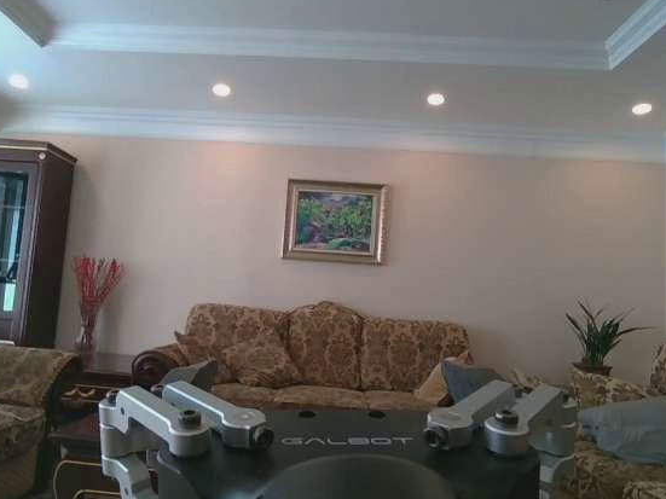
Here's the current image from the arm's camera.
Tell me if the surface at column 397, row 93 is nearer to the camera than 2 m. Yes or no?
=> no
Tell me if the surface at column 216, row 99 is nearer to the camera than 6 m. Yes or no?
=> yes
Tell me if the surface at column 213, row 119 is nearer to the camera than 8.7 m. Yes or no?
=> yes
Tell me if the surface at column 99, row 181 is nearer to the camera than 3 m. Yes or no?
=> no
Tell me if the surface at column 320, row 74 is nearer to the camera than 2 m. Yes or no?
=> no
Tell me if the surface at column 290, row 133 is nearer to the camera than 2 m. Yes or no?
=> no
